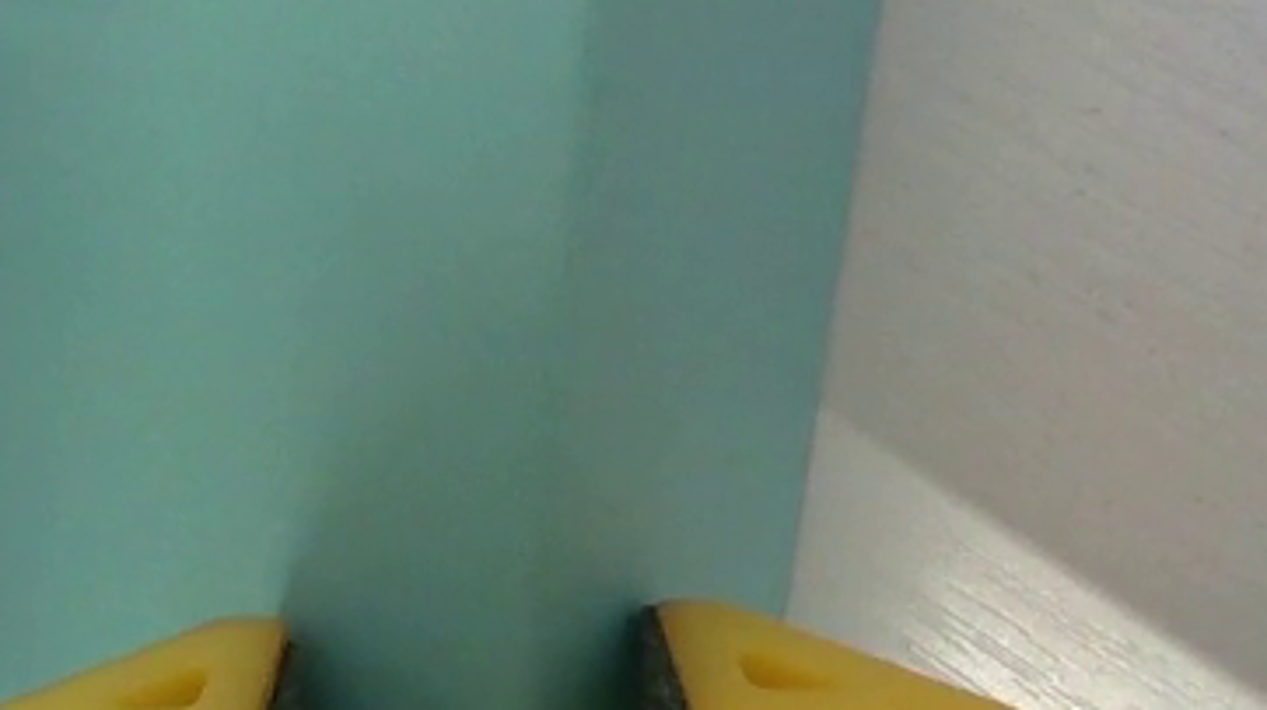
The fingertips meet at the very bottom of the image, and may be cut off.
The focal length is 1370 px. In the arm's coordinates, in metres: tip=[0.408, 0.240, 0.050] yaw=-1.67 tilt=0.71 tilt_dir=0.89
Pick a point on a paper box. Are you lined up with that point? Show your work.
Paper box: pixel (250, 131)
Going straight down, the gripper lands at: (480, 682)
Offset right in the image ~ -0.008 m
Offset up in the image ~ 0.038 m
Image right, in the arm's axes = (cos(yaw), sin(yaw)) = (cos(-1.67), sin(-1.67)) = (-0.099, -0.995)
Image up, in the arm's axes = (-sin(yaw), cos(yaw)) = (0.995, -0.099)
Move = offset right * image right + offset up * image up = -0.008 * (-0.099, -0.995) + 0.038 * (0.995, -0.099) = (0.039, 0.004) m
Target = tip + move = (0.408, 0.240) + (0.039, 0.004) = (0.447, 0.244) m
Distance to move = sqrt(0.039**2 + 0.004**2) = 0.039 m
Lined up (within 0.02 m)? 0.039 >= 0.02, so no
